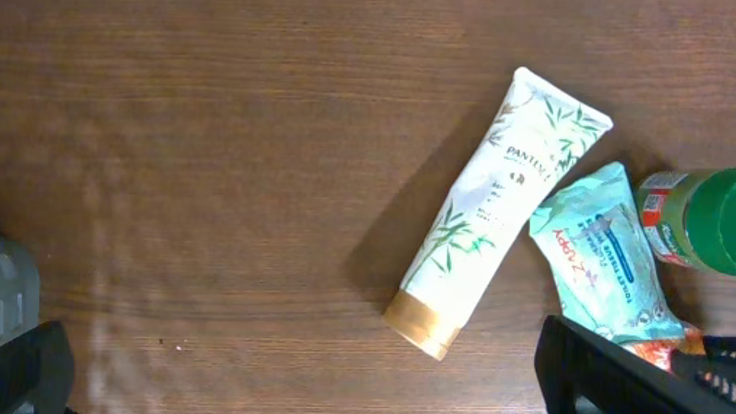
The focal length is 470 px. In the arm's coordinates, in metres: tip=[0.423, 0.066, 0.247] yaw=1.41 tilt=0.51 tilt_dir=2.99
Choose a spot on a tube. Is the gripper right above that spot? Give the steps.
Tube: pixel (546, 128)
Where the gripper would land: (308, 242)
Error right in the picture ≈ 0.167 m
Error up in the picture ≈ 0.082 m
Picture right, in the arm's axes = (cos(yaw), sin(yaw)) = (cos(1.41), sin(1.41)) = (0.160, 0.987)
Picture up, in the arm's axes = (-sin(yaw), cos(yaw)) = (-0.987, 0.160)
Move = error right × picture right + error up × picture up = 0.167 × (0.160, 0.987) + 0.082 × (-0.987, 0.160) = (-0.054, 0.178) m
New position = tip + move = (0.423, 0.066) + (-0.054, 0.178) = (0.369, 0.244) m
Length of the move = √((-0.054)² + 0.178²) = 0.186 m
Lined up (within 0.02 m)? 0.186 ≥ 0.02, so no
